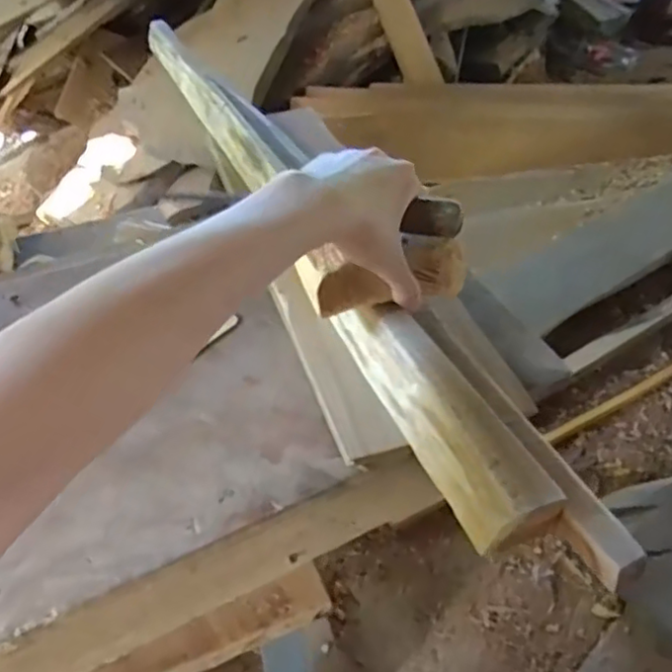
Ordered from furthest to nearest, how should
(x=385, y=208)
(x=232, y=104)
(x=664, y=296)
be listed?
(x=664, y=296), (x=232, y=104), (x=385, y=208)

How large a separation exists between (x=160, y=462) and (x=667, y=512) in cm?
113.6

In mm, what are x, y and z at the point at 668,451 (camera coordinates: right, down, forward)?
(716, 248, 1386)

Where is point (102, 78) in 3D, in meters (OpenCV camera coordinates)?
(-0.813, -0.896, 2.241)

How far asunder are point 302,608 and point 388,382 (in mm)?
190

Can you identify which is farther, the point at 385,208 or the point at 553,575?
the point at 553,575

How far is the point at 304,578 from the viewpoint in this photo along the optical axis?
51.7cm

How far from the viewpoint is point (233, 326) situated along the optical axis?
579 millimetres

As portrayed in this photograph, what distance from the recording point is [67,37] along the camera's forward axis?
6.278ft

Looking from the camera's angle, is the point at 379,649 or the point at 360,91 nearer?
the point at 379,649

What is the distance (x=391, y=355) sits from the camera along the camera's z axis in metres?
0.486

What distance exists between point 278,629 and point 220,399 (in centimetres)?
18.2

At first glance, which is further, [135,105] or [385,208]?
[135,105]

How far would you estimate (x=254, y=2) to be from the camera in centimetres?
200.4

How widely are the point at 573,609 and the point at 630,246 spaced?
0.953m

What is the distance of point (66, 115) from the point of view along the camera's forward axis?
2.274 m

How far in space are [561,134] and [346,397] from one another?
1935 mm

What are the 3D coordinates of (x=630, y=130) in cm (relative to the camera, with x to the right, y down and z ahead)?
(96.9, -67.6, 212.2)

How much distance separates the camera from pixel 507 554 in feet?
4.004

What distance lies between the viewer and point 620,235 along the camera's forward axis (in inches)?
67.20

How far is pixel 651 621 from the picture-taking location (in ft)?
3.655

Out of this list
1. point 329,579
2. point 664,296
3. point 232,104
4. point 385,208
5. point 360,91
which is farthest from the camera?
point 360,91

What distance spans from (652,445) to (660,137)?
1191mm
